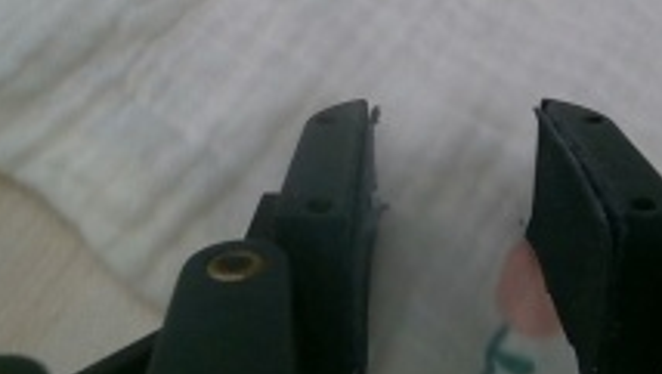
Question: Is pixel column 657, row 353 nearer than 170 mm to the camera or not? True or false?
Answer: True

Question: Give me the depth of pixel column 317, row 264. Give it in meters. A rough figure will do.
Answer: Maybe 0.08 m.

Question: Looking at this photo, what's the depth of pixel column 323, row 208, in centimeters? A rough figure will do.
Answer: Depth: 8 cm.

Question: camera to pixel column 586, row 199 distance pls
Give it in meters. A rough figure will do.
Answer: About 0.08 m.

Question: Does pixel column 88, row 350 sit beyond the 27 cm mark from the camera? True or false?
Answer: False

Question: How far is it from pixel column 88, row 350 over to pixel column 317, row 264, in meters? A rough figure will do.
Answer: My estimate is 0.05 m.

